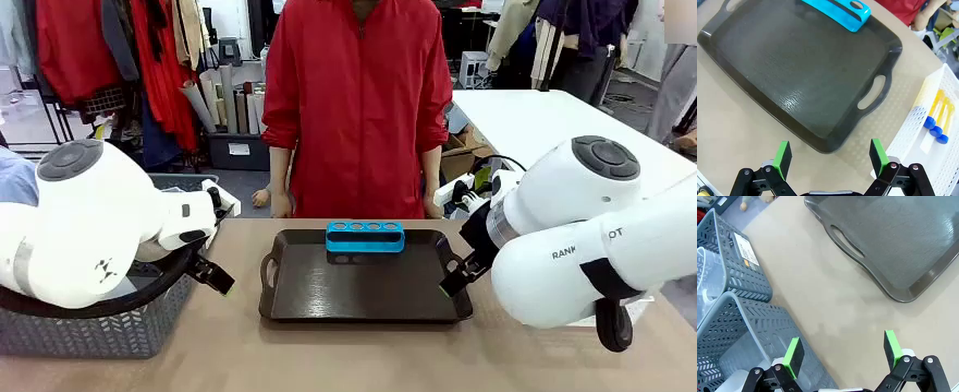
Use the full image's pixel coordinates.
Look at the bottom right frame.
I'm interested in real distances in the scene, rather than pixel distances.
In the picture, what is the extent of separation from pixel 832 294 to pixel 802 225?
0.16 meters

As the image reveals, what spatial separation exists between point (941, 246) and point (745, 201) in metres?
2.26

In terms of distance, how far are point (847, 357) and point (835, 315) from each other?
0.253 ft

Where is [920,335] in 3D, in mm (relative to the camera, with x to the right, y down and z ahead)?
(154, 66, 213)

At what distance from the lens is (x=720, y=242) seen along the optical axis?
0.577 ft

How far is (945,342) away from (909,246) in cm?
18.5

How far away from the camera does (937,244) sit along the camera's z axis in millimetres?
213

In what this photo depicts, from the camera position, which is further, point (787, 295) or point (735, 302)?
point (787, 295)

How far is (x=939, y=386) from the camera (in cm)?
6.1

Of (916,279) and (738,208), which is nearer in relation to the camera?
(916,279)

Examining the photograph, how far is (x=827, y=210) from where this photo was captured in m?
0.27

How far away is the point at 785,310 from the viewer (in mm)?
265

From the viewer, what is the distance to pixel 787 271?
0.28 m

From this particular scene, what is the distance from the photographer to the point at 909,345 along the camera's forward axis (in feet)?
0.71

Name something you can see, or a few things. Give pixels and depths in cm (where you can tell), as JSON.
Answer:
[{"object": "dark tray", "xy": [902, 245], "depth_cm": 23.0}, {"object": "grey mesh basket", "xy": [746, 330]}]

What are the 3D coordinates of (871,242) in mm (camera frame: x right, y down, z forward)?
(73, -94, 243)

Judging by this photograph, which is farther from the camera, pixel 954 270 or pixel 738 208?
pixel 738 208

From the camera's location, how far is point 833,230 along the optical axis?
259 mm
